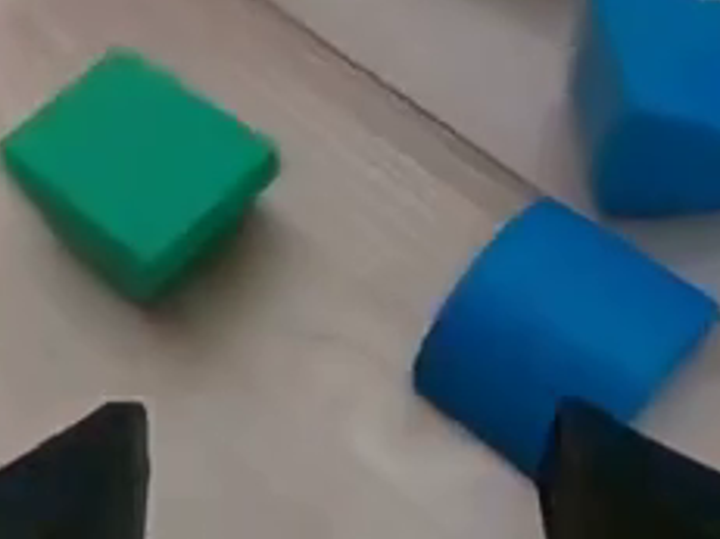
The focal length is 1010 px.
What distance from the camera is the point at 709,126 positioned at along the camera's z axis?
0.159 meters

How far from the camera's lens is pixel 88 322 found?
169 mm

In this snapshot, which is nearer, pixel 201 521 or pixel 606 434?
pixel 606 434

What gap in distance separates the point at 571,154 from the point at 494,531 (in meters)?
0.071

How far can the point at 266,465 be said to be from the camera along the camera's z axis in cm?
15.5

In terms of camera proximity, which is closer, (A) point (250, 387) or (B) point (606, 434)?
(B) point (606, 434)

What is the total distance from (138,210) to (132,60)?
3.2cm

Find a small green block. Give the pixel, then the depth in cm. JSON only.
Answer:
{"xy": [141, 166], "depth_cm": 16.2}

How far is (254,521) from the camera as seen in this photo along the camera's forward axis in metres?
0.151

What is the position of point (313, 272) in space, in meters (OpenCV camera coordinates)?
(-0.008, 0.001, 0.174)

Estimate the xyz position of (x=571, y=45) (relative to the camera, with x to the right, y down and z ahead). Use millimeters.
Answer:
(40, -43, 199)

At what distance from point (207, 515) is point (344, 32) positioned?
0.101 metres

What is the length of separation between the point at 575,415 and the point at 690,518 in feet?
0.084

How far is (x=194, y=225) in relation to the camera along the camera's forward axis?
0.516ft

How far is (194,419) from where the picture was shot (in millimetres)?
159

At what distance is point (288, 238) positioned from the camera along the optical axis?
0.178m

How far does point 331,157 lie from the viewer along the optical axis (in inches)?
7.36

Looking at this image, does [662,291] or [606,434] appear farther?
[662,291]

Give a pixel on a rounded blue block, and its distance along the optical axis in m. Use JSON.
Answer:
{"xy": [562, 325], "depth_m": 0.148}
